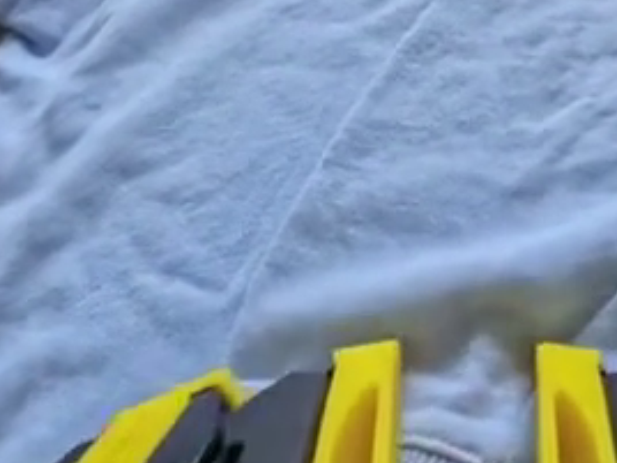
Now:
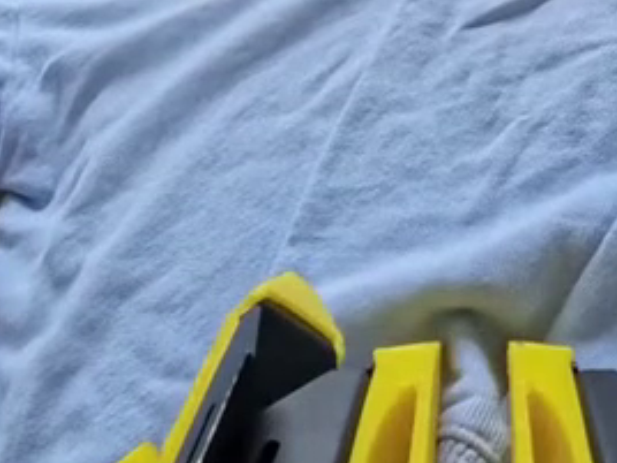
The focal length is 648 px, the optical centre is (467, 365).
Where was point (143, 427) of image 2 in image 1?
[128, 323]
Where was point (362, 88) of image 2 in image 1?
[428, 20]
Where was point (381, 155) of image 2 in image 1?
[435, 97]
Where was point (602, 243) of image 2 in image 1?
out of view
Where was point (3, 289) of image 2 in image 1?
out of view
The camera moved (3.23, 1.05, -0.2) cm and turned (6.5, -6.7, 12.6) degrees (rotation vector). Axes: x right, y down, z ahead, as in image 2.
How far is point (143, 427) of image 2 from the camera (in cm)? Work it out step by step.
In image 1: (128, 323)
Lens distortion: too large to triangulate
Depth ≈ 24.0 cm
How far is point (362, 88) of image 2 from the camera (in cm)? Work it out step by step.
In image 1: (428, 20)
Lens distortion: too large to triangulate
Depth ≈ 27.6 cm
